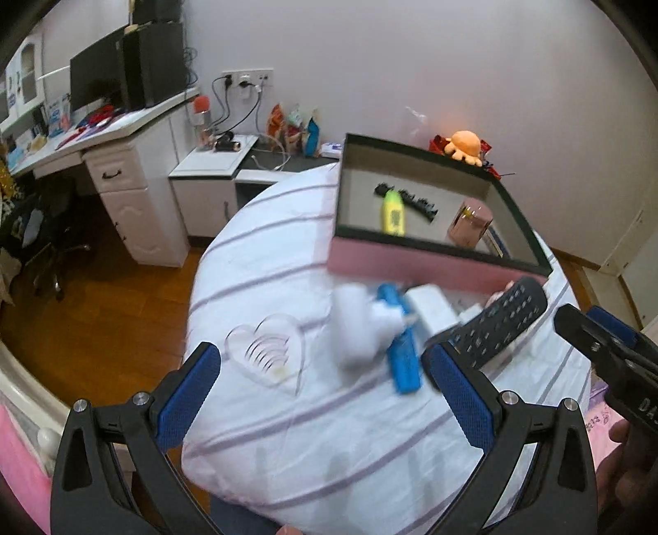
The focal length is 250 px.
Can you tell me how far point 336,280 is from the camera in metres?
0.251

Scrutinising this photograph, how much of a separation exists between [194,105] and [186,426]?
1.156 metres

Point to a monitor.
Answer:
[107,82]

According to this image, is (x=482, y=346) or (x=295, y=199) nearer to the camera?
(x=482, y=346)

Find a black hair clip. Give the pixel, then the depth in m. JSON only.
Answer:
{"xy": [411, 201], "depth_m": 0.332}

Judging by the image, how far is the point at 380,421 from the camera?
16.7 centimetres

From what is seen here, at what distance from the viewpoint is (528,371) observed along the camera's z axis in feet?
0.639

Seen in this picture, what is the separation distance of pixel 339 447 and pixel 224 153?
3.664 ft

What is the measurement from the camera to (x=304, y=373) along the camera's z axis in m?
0.188

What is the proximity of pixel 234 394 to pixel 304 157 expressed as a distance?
105.5cm

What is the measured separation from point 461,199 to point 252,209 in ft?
1.120

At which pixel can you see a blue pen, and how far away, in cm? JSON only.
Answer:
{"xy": [401, 346], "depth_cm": 20.1}

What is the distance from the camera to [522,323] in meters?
0.183

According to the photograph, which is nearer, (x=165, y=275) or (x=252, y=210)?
(x=252, y=210)

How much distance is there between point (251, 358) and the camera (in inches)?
7.46

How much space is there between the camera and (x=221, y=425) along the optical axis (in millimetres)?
154

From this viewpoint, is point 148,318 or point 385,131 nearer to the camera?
point 148,318

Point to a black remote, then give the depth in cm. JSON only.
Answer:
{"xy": [500, 323], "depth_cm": 19.0}

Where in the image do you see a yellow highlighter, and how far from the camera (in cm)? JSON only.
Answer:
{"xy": [394, 213], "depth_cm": 30.1}

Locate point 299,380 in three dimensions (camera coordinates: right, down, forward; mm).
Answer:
(-19, 85, 184)

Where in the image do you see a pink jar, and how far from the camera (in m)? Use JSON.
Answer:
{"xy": [470, 222], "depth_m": 0.273}

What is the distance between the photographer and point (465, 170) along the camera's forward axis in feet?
1.225

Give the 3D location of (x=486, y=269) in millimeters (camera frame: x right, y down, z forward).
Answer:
(174, -1, 230)
